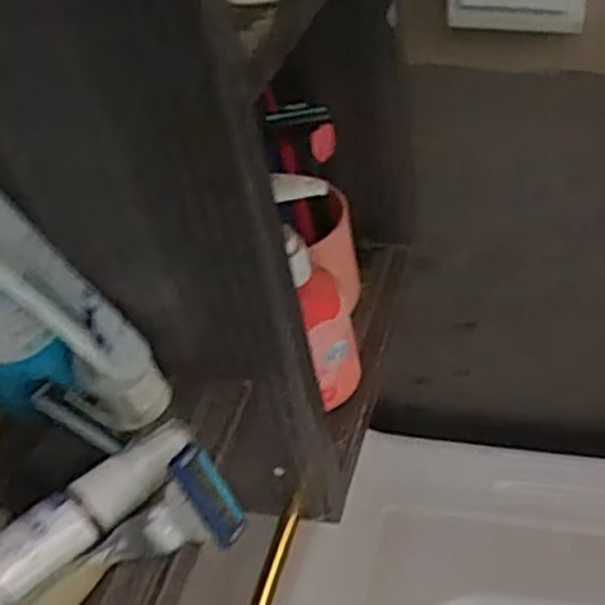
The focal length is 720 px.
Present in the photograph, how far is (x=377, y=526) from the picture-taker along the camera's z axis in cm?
69.8

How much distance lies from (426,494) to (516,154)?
1.171ft

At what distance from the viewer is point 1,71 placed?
0.236m

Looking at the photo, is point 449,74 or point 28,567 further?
point 449,74

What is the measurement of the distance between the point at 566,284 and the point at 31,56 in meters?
0.494

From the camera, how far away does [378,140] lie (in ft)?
1.842

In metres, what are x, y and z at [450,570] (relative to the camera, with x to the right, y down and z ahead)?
(0.142, 0.255, 0.663)

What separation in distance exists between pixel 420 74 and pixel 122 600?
395mm

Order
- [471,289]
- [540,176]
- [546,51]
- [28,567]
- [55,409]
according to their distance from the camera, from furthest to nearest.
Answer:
[471,289]
[540,176]
[546,51]
[55,409]
[28,567]

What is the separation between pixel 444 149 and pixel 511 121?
0.057 meters

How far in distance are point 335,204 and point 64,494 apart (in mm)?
232

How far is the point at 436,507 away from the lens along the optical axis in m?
0.708

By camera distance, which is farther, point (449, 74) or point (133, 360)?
point (449, 74)

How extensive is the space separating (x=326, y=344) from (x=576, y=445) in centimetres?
50.6

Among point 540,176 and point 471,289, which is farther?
point 471,289

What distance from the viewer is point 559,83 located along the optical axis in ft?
1.598

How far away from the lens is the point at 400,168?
575mm

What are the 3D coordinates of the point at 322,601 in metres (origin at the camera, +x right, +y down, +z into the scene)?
(0.021, 0.272, 0.654)

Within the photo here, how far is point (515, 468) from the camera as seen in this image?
69.3 centimetres

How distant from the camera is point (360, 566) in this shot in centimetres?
67.5

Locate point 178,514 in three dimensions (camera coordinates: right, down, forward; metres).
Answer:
(-0.039, 0.071, 0.254)

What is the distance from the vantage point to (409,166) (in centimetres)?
57.3

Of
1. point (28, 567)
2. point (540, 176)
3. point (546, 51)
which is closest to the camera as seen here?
point (28, 567)
